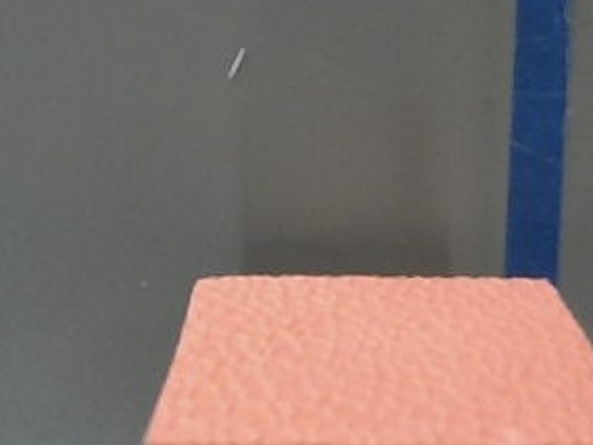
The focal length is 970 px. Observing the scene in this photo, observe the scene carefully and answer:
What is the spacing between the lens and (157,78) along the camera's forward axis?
17.7cm

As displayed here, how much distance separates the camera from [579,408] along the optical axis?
0.119 meters

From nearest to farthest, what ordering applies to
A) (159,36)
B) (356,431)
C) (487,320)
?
(356,431), (487,320), (159,36)

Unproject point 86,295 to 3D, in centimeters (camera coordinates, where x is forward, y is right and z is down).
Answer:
(18.5, -4.0, 1.4)

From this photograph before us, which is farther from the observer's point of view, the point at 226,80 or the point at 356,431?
the point at 226,80

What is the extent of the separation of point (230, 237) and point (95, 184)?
27mm

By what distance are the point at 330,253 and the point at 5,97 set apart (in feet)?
0.220

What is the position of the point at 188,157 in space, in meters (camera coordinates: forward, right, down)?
(0.180, -0.020, -0.012)

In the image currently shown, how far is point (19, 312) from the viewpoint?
18.6 centimetres

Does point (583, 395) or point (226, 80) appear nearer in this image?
point (583, 395)

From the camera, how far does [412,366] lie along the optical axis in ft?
0.414

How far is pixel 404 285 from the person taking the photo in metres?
0.149

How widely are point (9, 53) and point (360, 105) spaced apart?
0.214 ft

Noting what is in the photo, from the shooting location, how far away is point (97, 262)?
0.604 ft

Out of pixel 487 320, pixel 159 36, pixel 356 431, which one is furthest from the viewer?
pixel 159 36

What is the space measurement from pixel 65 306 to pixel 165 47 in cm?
5.3

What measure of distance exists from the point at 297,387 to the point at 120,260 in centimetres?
7.1

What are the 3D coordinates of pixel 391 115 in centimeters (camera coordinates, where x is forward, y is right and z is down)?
(17.7, 1.7, -2.0)

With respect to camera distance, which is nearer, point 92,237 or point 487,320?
point 487,320

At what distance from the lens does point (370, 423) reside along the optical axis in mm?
115

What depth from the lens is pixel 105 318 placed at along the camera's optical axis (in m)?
0.186

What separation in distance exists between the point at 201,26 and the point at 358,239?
1.92 inches

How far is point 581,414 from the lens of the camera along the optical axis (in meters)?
0.117
